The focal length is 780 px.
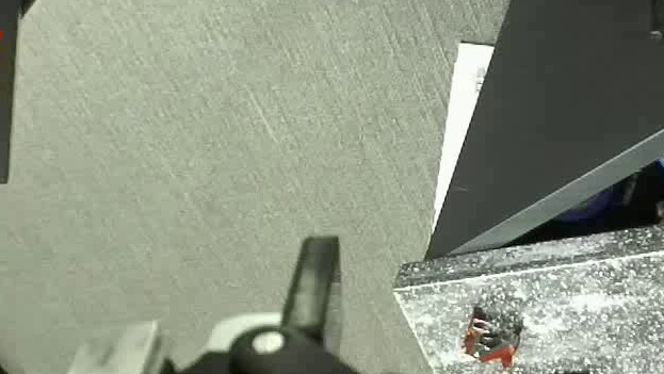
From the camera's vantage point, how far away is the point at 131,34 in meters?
1.75

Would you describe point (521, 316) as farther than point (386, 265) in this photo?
No

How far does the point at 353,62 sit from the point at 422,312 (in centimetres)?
99.4

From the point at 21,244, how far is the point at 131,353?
235.3cm

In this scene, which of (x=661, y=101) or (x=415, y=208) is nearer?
(x=661, y=101)

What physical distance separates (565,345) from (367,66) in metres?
1.03

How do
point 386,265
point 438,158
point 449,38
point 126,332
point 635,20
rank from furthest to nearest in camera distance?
point 386,265
point 438,158
point 449,38
point 635,20
point 126,332

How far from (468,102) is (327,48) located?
30.9 centimetres

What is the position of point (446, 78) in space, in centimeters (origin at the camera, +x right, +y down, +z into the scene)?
(23.1, -22.0, 156.3)

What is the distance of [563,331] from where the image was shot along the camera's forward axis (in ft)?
2.13

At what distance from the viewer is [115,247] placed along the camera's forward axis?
219.8cm

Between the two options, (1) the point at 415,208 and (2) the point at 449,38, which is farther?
(1) the point at 415,208

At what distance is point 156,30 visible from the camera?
1723 millimetres

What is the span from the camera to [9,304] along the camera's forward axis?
250.0 cm

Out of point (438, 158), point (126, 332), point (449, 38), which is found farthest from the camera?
point (438, 158)

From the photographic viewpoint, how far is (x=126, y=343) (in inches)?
4.35

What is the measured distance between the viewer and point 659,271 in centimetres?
57.9

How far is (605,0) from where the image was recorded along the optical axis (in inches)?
34.58

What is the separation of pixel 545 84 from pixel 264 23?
0.90 meters

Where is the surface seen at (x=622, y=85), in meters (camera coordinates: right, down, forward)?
(0.259, -0.090, 0.673)

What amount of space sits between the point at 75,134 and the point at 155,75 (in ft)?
1.04

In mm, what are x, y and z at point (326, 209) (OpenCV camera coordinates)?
(-10, 53, 1878)

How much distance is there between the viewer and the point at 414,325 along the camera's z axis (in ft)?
2.32
